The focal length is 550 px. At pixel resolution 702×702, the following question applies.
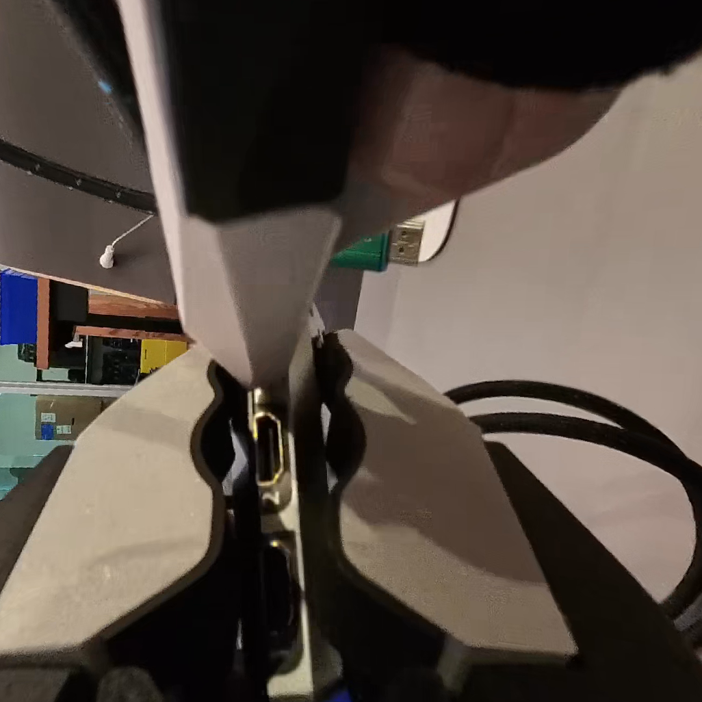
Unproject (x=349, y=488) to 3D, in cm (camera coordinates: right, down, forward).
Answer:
(-0.1, 2.1, 8.2)

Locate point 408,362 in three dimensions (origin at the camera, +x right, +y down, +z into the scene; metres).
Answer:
(0.039, 0.010, 0.425)

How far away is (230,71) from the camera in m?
0.037

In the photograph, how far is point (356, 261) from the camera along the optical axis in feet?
0.553

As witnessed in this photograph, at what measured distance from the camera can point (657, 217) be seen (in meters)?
0.253

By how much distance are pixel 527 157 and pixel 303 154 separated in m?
0.023

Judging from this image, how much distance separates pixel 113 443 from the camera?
86mm

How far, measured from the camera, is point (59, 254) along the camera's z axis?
395mm

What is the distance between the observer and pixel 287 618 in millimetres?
86

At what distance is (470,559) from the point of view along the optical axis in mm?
73

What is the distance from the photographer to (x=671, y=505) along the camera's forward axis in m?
0.235

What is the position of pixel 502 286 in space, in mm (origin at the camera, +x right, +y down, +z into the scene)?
(84, -36, 337)

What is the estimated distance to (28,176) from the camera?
0.403 meters
